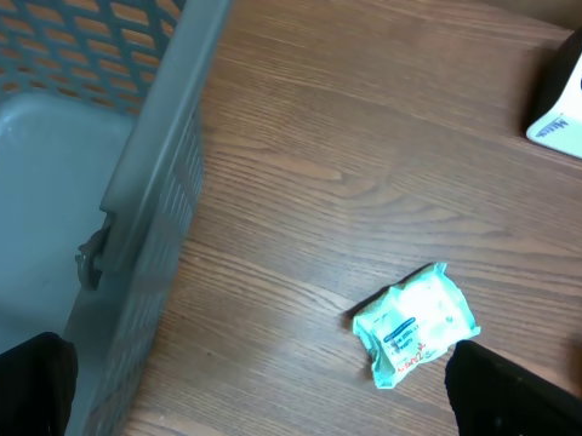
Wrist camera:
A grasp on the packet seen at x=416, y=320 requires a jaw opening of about 4 in.
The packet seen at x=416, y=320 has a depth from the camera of 14 in.
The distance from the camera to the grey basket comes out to 15 in.
